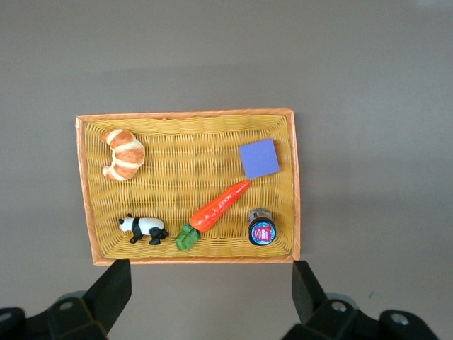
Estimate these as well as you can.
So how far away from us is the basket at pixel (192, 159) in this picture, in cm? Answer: 55
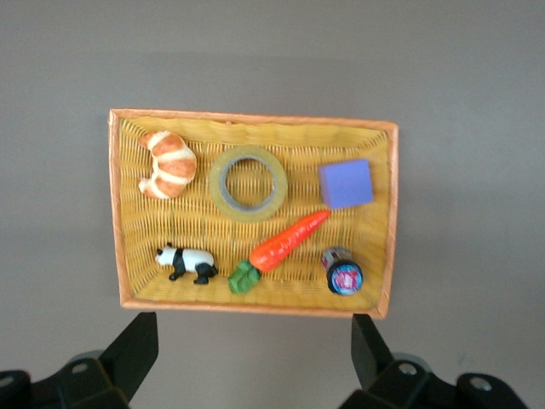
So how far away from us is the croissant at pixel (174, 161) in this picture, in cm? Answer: 46
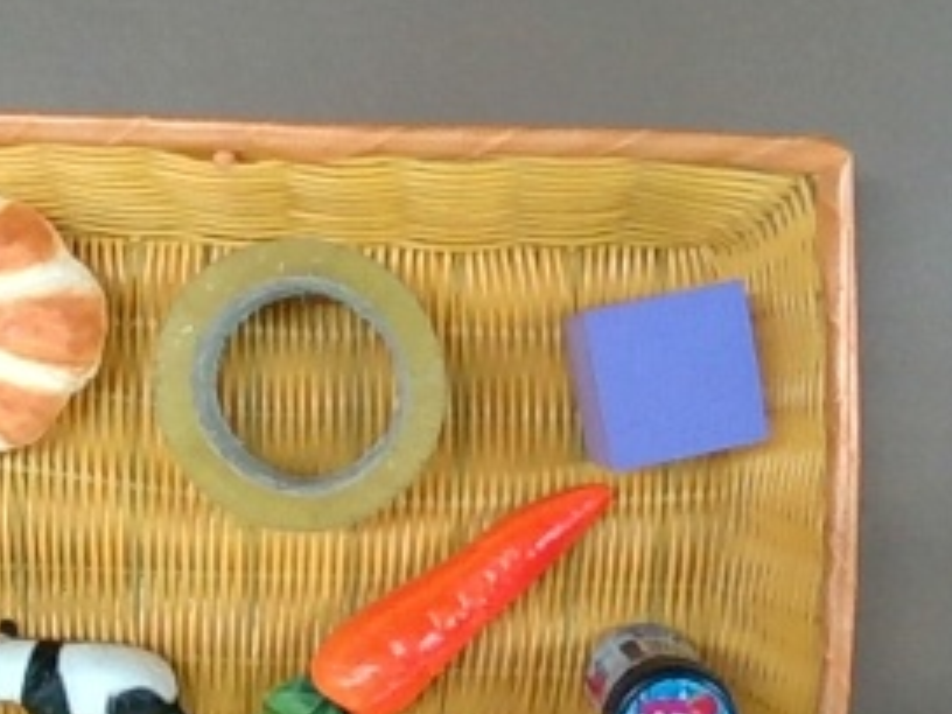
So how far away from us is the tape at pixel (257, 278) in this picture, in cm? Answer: 51
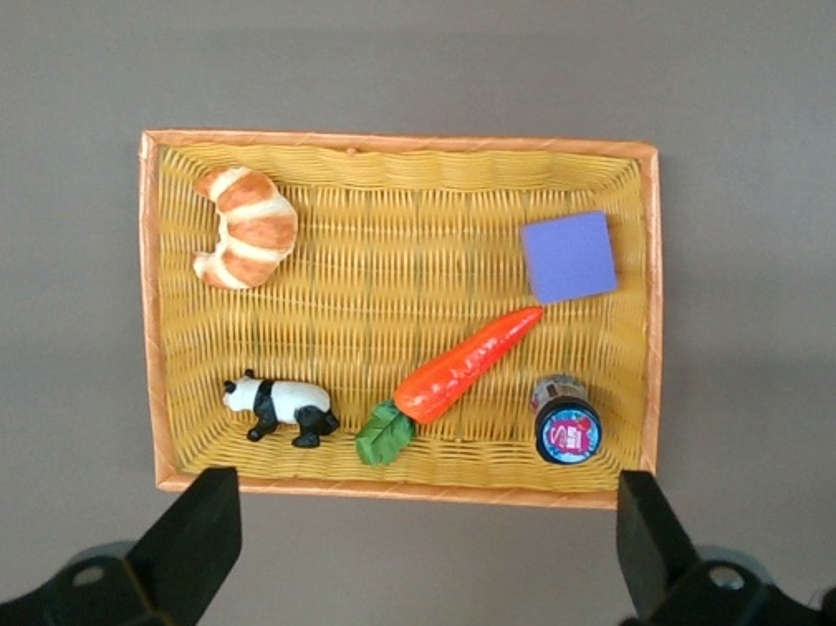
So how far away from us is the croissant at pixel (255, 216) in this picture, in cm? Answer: 50
